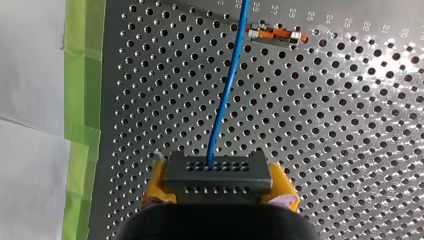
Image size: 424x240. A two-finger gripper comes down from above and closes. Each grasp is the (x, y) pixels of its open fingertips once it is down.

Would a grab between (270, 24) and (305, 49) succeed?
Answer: No

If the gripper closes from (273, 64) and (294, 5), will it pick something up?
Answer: Yes

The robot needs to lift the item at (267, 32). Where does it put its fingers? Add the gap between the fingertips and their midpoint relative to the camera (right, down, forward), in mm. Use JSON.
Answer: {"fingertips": [[269, 55], [280, 11]], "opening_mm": 30, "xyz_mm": [43, -66, 211]}

